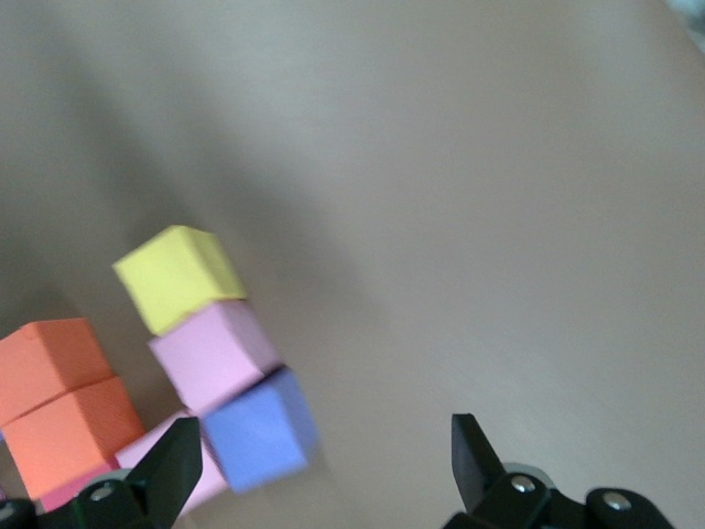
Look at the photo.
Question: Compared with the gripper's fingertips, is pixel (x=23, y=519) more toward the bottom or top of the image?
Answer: bottom

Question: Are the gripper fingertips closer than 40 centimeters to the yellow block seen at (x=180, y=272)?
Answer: yep

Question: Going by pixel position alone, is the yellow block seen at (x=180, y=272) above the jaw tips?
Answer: yep

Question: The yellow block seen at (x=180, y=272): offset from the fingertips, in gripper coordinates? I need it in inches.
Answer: left by 4.8 inches; up by 1.4 inches; forward by 6.6 inches

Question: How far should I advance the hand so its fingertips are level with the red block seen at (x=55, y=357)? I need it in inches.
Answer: approximately 6.4 inches

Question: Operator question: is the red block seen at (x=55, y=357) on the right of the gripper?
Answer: nope

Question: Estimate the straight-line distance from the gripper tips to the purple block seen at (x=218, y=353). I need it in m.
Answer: approximately 0.167 meters

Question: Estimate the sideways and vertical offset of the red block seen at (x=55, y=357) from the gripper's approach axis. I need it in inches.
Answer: left by 8.7 inches; down by 1.2 inches

